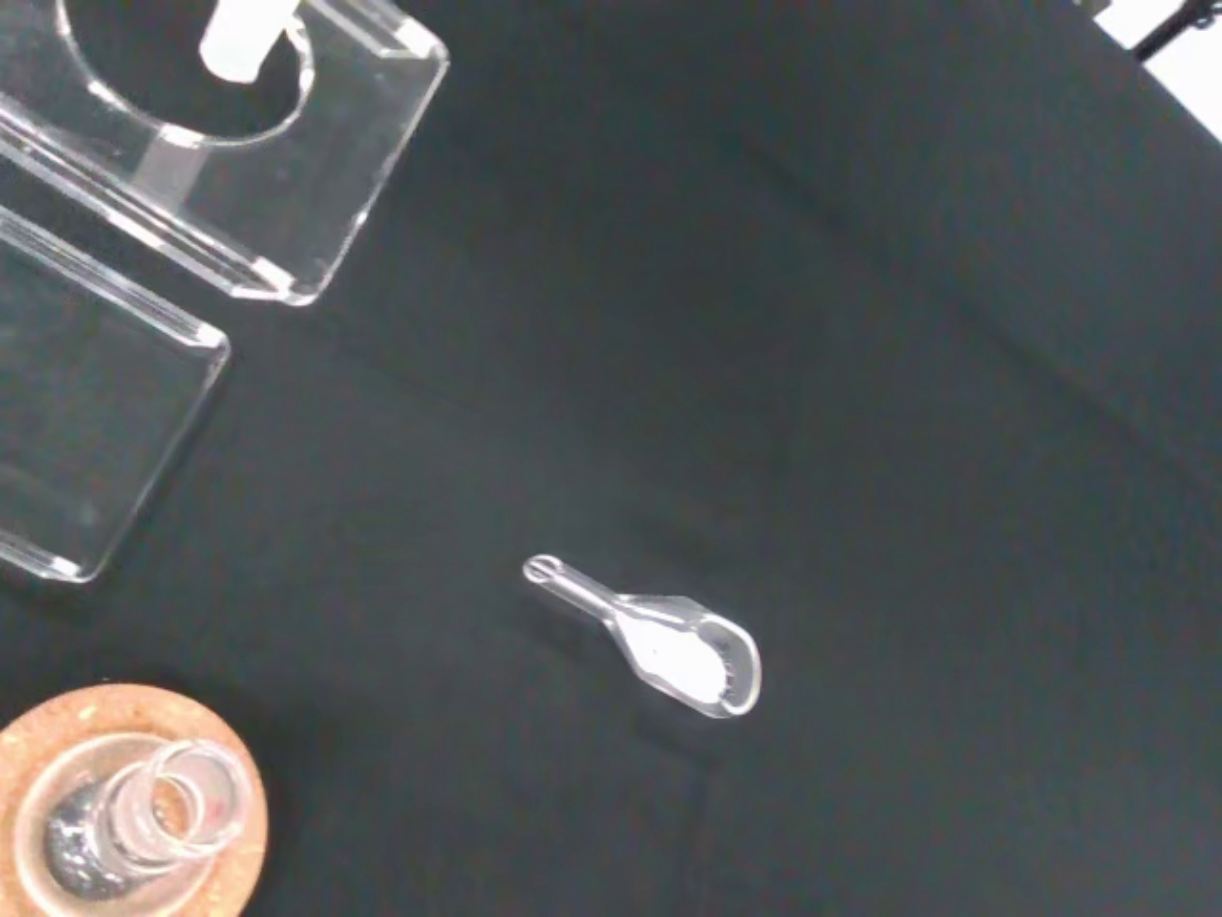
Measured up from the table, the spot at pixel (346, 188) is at 18 centimeters.
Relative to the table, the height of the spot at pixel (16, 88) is 18 centimeters.
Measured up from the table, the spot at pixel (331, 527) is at 0 centimeters.
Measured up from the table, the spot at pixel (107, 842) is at 6 centimeters.
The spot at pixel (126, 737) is 3 centimeters above the table.
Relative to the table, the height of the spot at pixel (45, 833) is 3 centimeters.
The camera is 37 centimeters above the table.
